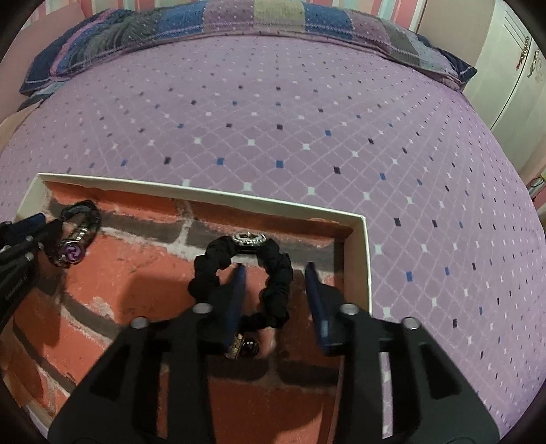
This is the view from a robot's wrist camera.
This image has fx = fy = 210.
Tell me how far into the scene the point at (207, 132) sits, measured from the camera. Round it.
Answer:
8 inches.
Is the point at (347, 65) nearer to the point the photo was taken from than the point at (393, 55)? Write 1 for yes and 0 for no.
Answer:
1
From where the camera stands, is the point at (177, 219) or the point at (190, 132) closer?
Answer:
The point at (177, 219).
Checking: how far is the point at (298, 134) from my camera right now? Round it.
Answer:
8 inches.
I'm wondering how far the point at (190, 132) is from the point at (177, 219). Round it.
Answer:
4 inches.
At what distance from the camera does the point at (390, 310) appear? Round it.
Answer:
5 inches.
